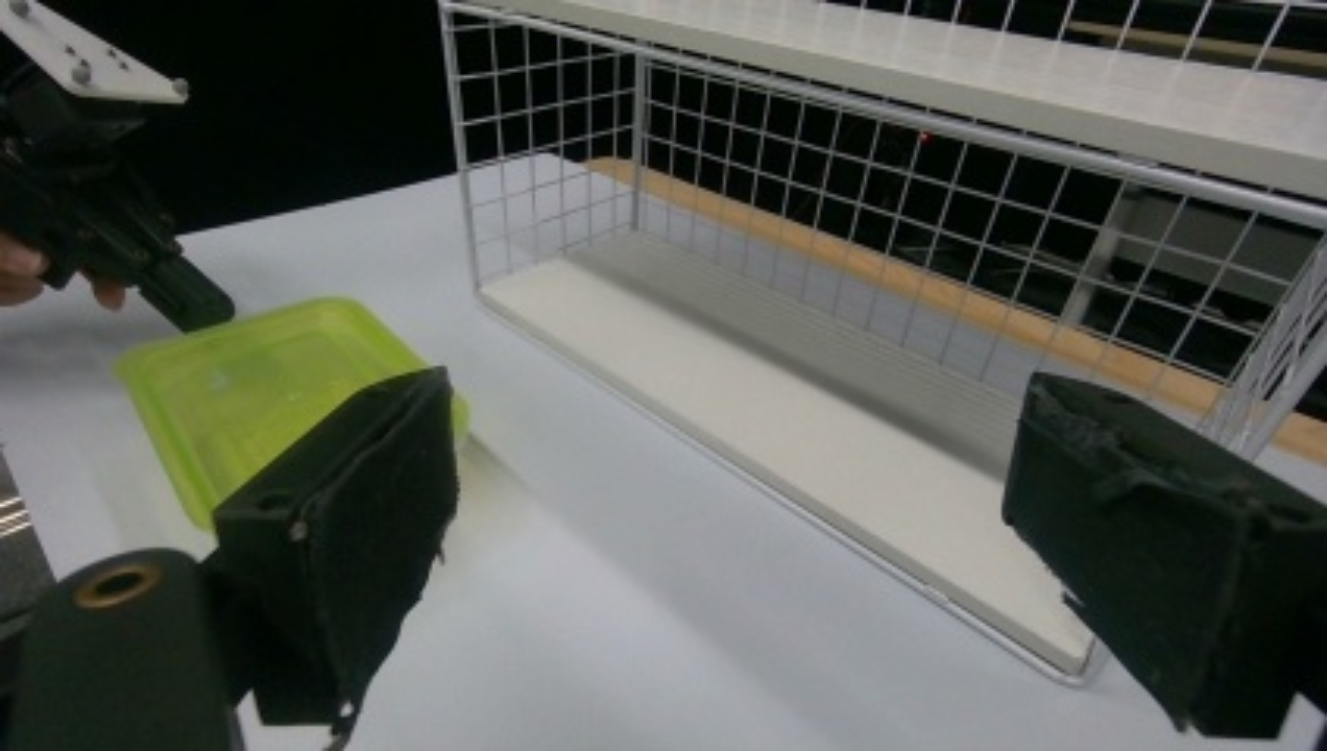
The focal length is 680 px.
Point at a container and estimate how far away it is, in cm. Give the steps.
Location: (264, 389)
Edge pixels: (158, 449), (352, 301)
Size in pixels = √((352 - 158)² + (449 - 301)²) = 244 px
Physical size ≈ 12.0 cm
Distance = focal length × physical size / size in pixels = 680 × 12.0 / 244 = 33.4 cm
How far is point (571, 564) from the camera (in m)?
0.30
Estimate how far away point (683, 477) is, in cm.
34.4
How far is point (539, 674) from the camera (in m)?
0.25
